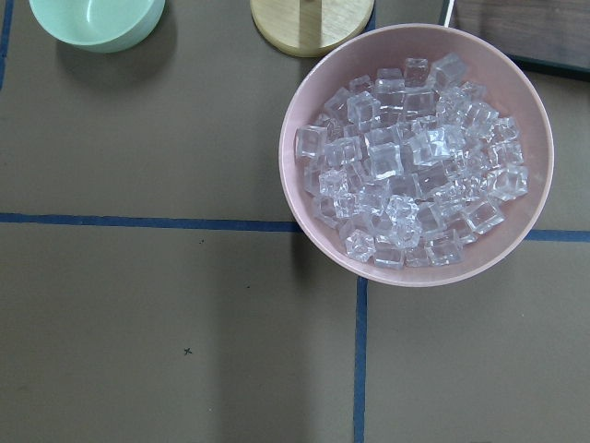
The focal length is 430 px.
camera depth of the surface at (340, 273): 41 cm.
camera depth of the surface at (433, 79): 36 cm.
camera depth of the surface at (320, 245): 32 cm.
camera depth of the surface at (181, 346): 42 cm.
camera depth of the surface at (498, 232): 34 cm.
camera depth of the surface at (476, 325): 40 cm.
